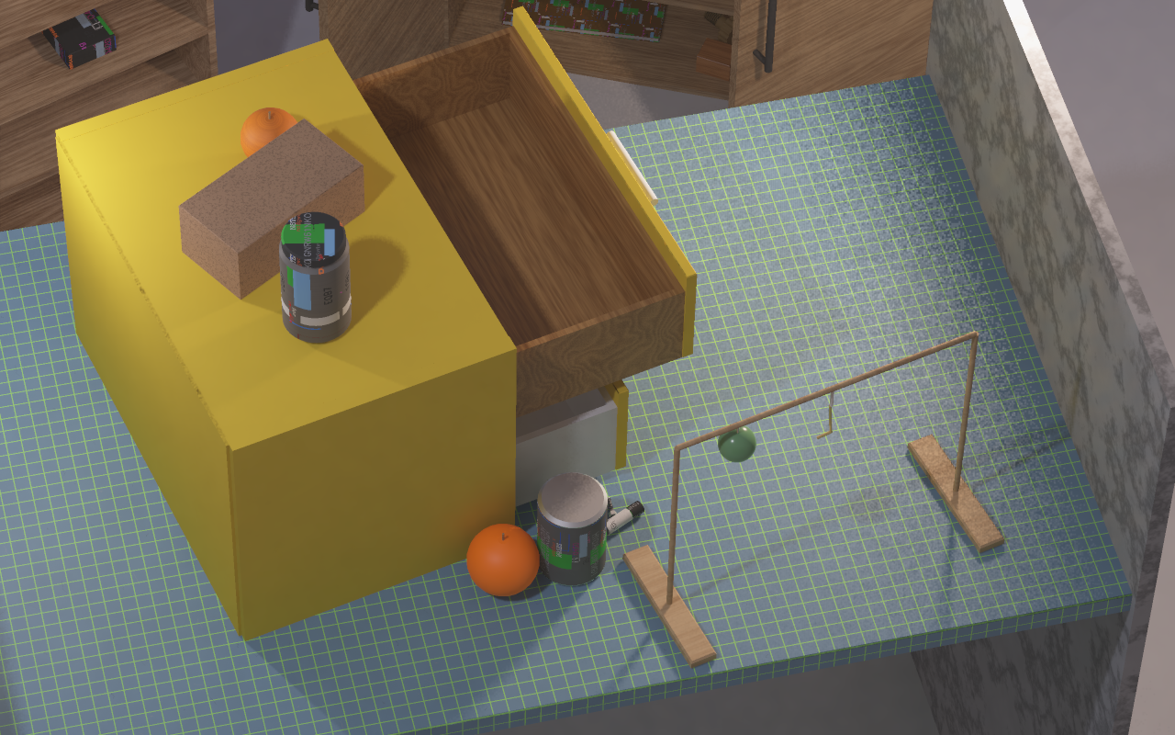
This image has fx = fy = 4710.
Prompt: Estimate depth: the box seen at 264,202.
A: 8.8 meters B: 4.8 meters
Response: B: 4.8 meters

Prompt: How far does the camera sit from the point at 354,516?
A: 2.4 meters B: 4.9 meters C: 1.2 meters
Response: B: 4.9 meters

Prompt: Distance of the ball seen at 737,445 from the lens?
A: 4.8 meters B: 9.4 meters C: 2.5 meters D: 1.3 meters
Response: A: 4.8 meters

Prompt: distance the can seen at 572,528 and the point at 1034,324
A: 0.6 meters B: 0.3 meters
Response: A: 0.6 meters

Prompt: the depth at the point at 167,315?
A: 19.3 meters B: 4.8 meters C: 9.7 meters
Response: B: 4.8 meters

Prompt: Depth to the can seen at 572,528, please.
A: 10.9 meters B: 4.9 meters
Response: B: 4.9 meters

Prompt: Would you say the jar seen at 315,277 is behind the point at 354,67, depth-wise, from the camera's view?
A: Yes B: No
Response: B: No

